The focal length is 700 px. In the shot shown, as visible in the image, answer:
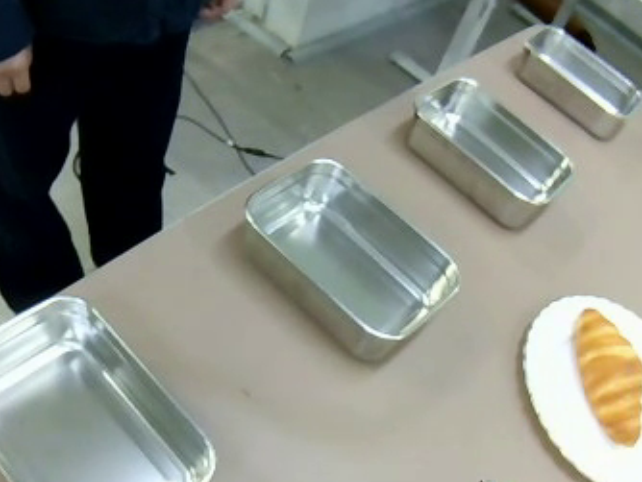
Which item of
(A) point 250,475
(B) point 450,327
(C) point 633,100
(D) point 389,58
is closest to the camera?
(A) point 250,475

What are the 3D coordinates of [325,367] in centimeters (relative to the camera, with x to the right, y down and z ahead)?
(0.5, 10.7, 58.4)

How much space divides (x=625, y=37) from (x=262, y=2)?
2074mm

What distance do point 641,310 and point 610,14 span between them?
3098 mm

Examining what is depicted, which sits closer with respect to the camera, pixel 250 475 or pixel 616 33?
pixel 250 475

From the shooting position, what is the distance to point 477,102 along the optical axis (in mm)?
840

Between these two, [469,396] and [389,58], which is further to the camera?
[389,58]

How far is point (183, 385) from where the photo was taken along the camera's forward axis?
21.03 inches

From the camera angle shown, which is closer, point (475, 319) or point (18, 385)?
point (18, 385)

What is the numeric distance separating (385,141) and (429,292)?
0.23 metres

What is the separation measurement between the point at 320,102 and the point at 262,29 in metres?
0.35

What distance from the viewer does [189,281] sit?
59.8 cm

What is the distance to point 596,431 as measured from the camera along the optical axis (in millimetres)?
615

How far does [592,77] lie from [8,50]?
0.83 m

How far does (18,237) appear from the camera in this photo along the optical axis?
121.9 cm

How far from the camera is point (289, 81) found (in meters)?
2.32

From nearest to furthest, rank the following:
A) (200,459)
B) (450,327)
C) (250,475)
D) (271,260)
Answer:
(200,459), (250,475), (271,260), (450,327)

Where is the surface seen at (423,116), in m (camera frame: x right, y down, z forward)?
(0.116, -0.139, 0.765)

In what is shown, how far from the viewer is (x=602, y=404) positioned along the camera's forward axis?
2.035 feet

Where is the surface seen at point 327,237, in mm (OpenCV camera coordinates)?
(7, -4, 669)

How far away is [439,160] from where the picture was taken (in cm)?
78.1

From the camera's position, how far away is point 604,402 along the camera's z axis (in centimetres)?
62.1
